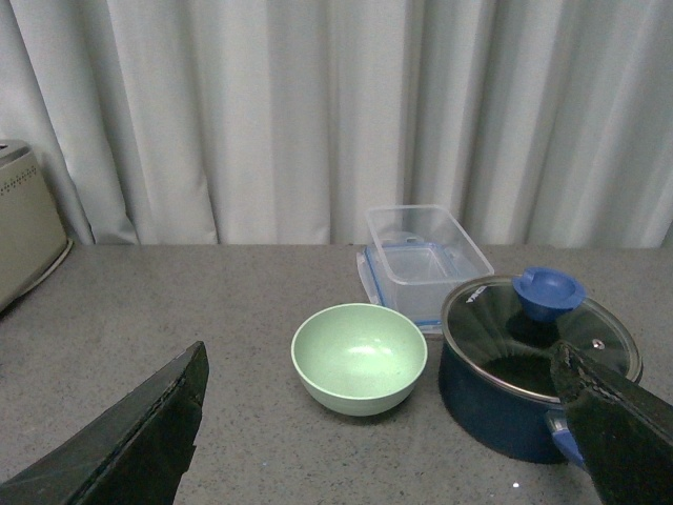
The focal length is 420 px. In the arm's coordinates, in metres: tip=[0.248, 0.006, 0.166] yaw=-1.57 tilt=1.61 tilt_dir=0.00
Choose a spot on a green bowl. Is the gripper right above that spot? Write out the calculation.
Green bowl: at (360, 359)
Spot straight below the gripper: below the picture
Offset right in the picture ≈ 0.010 m
Offset up in the picture ≈ 0.280 m
Picture right, in the arm's axes = (cos(yaw), sin(yaw)) = (cos(-1.57), sin(-1.57)) = (0.001, -1.000)
Picture up, in the arm's axes = (-sin(yaw), cos(yaw)) = (1.000, 0.001)
Move = offset right × picture right + offset up × picture up = 0.010 × (0.001, -1.000) + 0.280 × (1.000, 0.001) = (0.280, -0.010) m
Goal = tip + move = (0.248, 0.006) + (0.280, -0.010) = (0.528, -0.004) m
Length of the move = √(0.280² + (-0.010)²) = 0.280 m
Lined up (within 0.02 m)? 0.280 ≥ 0.02, so no
